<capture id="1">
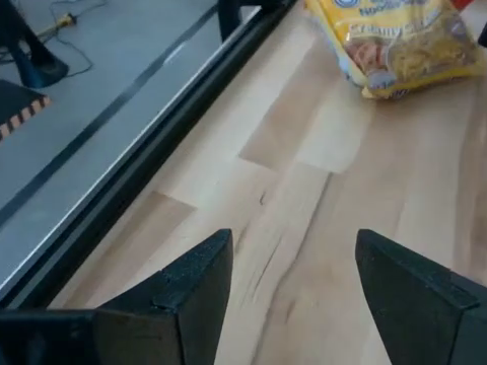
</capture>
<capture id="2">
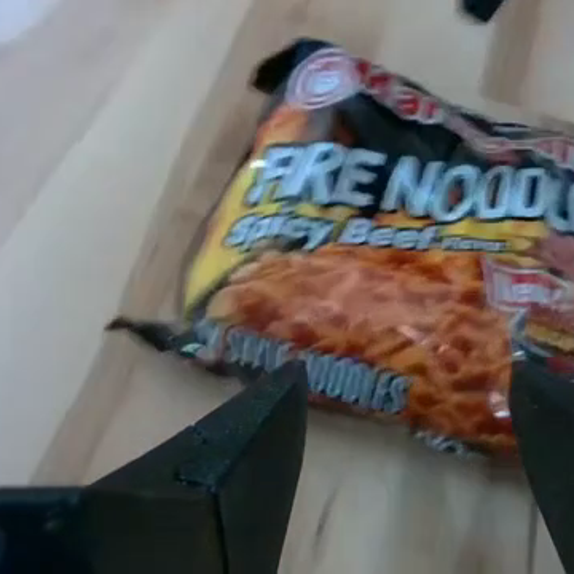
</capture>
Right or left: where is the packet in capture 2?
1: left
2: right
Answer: 2
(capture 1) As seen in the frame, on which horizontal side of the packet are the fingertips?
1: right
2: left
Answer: 2
